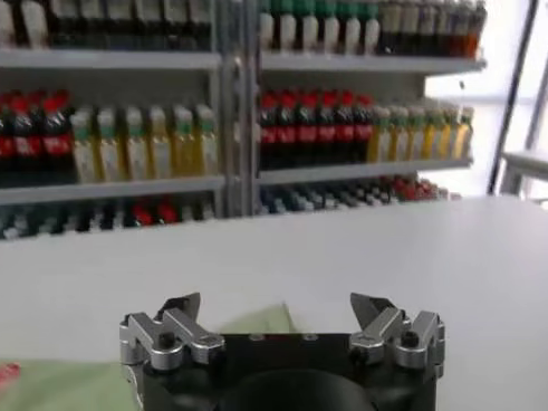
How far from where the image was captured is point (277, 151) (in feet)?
3.980

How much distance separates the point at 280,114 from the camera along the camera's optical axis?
118.5 centimetres

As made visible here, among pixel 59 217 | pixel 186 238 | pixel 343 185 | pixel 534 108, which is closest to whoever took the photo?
pixel 186 238

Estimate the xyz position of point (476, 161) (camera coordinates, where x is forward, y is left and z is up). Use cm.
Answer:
(207.2, -111.5, 24.3)

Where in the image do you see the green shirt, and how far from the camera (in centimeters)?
(64, 385), 30.1 centimeters

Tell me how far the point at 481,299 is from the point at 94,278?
1.618 feet

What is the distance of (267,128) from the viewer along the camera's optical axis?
3.822 feet

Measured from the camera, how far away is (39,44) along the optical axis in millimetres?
921

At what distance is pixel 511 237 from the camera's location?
64.5 cm

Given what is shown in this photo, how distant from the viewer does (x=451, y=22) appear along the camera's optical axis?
1301 millimetres

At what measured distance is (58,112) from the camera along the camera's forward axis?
0.981m

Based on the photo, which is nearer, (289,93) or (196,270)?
(196,270)

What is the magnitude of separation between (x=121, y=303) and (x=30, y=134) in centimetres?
78.0

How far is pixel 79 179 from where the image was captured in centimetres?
103.6

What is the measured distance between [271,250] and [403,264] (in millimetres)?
193

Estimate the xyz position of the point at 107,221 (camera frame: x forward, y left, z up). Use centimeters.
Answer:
(116.7, 54.3, -5.3)

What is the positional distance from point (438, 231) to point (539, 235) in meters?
0.179

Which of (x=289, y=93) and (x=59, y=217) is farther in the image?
(x=289, y=93)
